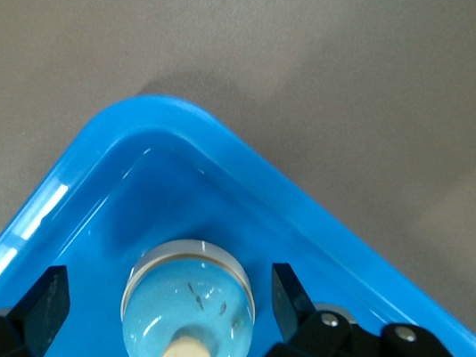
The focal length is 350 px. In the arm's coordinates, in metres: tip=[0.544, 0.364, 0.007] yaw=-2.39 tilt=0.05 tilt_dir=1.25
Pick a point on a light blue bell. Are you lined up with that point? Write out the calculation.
Light blue bell: pixel (188, 294)
Where the gripper would land: (170, 270)
Gap right in the image ~ 0.011 m
Gap up in the image ~ 0.002 m
Image right, in the arm's axes = (cos(yaw), sin(yaw)) = (cos(-2.39), sin(-2.39)) = (-0.731, -0.683)
Image up, in the arm's axes = (-sin(yaw), cos(yaw)) = (0.683, -0.731)
Move = gap right * image right + gap up * image up = 0.011 * (-0.731, -0.683) + 0.002 * (0.683, -0.731) = (-0.007, -0.009) m
Target = tip + move = (0.544, 0.364) + (-0.007, -0.009) = (0.537, 0.355) m
Distance to move = sqrt((-0.007)**2 + (-0.009)**2) = 0.011 m
Lined up (within 0.02 m)? 0.011 < 0.02, so yes
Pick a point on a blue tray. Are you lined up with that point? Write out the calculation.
Blue tray: pixel (172, 112)
Where the gripper would land: (170, 270)
Gap right in the image ~ 0.005 m
Gap up in the image ~ 0.076 m
Image right, in the arm's axes = (cos(yaw), sin(yaw)) = (cos(-2.39), sin(-2.39)) = (-0.731, -0.683)
Image up, in the arm's axes = (-sin(yaw), cos(yaw)) = (0.683, -0.731)
Move = gap right * image right + gap up * image up = 0.005 * (-0.731, -0.683) + 0.076 * (0.683, -0.731) = (0.048, -0.059) m
Target = tip + move = (0.544, 0.364) + (0.048, -0.059) = (0.592, 0.305) m
Distance to move = sqrt(0.048**2 + (-0.059)**2) = 0.076 m
Lined up (within 0.02 m)? 0.076 >= 0.02, so no
